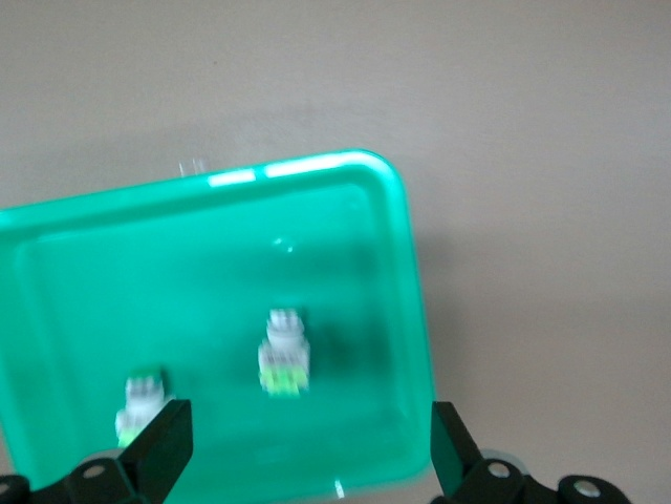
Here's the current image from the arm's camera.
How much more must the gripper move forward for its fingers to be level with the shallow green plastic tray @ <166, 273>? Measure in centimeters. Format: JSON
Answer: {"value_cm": 16.3}
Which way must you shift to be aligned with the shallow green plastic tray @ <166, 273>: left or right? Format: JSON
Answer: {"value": "left"}
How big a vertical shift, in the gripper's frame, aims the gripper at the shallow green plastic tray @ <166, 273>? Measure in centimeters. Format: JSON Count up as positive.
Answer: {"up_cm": 3.5}
